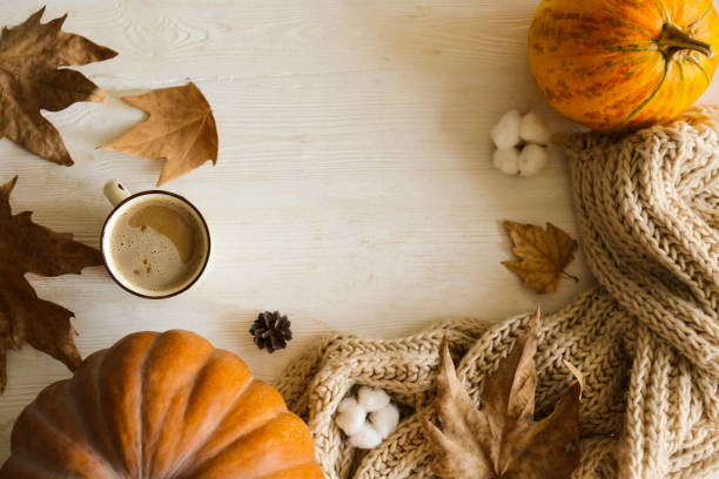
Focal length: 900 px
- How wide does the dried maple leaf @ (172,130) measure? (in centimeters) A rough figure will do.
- around 7 centimetres
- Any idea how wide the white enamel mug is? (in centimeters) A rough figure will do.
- around 8 centimetres
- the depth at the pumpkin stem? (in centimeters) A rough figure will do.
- around 65 centimetres
